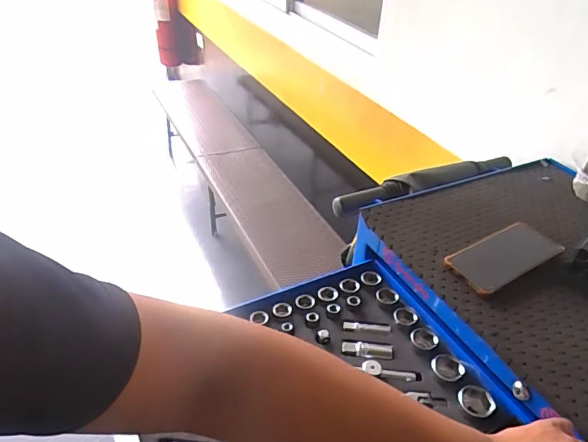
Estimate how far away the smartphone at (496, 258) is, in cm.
61.4
